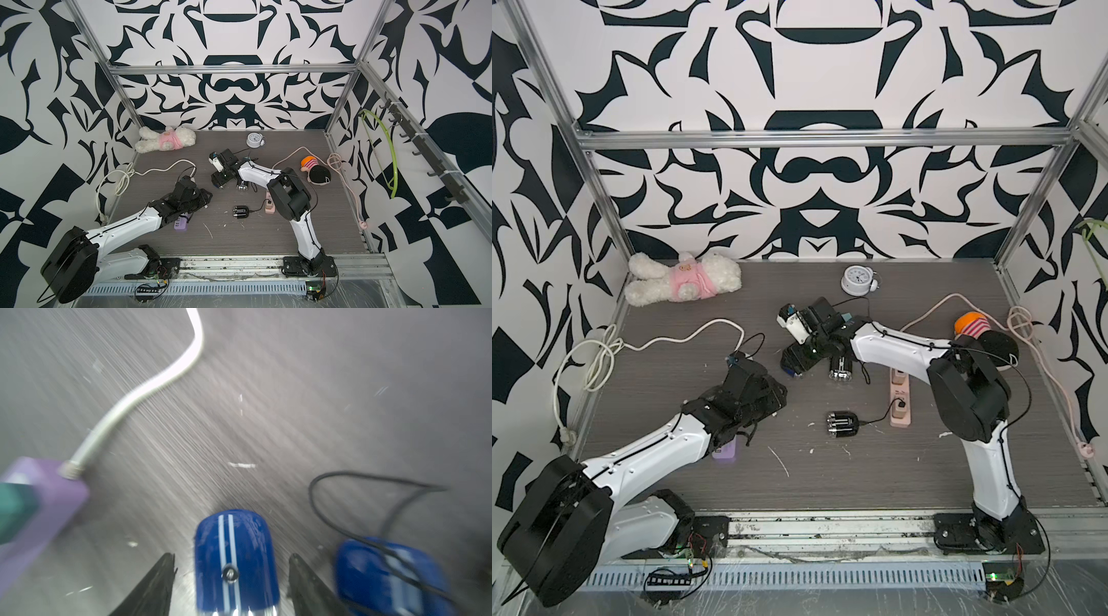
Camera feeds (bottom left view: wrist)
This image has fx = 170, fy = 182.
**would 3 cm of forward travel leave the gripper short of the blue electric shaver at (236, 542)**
nope

